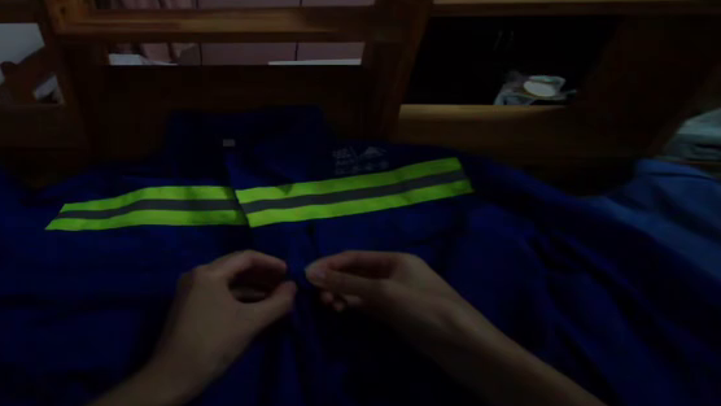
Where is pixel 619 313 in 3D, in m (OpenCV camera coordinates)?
(0.169, 0.091, 0.415)

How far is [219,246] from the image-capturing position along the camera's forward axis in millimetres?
403

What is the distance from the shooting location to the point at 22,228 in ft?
1.178

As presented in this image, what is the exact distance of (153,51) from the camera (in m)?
1.154

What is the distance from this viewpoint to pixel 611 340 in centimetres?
39.9

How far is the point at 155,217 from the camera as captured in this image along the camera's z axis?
1.303 ft

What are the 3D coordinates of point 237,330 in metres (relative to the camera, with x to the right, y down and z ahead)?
(-0.085, 0.112, 0.306)

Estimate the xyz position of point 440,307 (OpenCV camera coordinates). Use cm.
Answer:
(4.3, 8.2, 32.9)

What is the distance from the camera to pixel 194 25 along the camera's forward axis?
1.130ft

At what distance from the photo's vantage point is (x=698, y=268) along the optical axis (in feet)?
1.497

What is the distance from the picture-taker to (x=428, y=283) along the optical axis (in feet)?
1.174

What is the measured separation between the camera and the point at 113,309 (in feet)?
1.025
